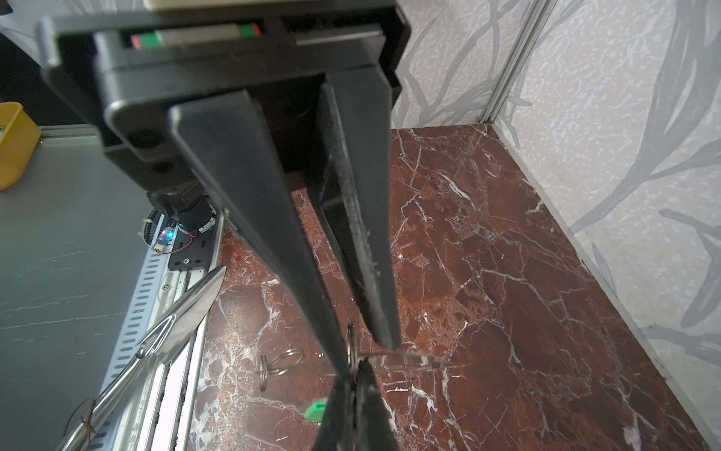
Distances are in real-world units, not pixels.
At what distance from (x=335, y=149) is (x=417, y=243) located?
0.457 metres

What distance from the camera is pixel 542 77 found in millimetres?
601

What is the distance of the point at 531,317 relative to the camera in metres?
0.439

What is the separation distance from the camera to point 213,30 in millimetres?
68

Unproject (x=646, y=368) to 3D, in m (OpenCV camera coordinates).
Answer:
(0.470, 0.208, 0.402)

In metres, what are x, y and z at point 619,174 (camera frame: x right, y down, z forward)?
(0.495, -0.091, 0.468)

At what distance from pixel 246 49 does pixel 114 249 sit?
1.949 ft

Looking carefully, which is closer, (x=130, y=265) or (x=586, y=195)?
(x=130, y=265)

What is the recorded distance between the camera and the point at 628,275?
0.466 m

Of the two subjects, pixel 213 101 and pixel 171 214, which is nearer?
pixel 213 101

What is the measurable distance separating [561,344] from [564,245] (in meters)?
0.202

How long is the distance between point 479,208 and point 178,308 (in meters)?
0.611

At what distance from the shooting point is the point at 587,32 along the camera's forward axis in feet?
1.632

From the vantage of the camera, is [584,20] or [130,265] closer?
[130,265]

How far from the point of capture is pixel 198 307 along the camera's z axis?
42.3 cm

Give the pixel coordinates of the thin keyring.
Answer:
[350, 343]

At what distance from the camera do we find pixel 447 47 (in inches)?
24.73

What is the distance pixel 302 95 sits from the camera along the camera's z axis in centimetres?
7.6
